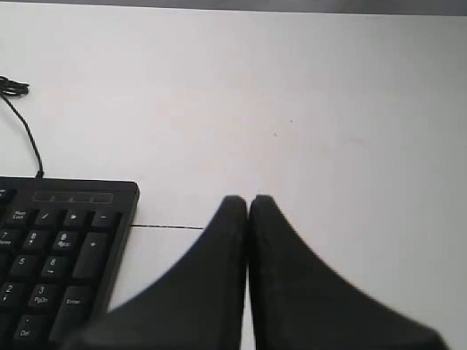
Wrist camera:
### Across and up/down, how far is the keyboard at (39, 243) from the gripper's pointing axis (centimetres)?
Shift 12.9 centimeters to the left and 9.7 centimeters down.

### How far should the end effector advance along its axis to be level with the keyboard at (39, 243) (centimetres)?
14.3 centimeters in the pointing direction.

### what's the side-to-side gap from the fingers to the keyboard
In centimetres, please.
Should be 12.9 centimeters to the left.

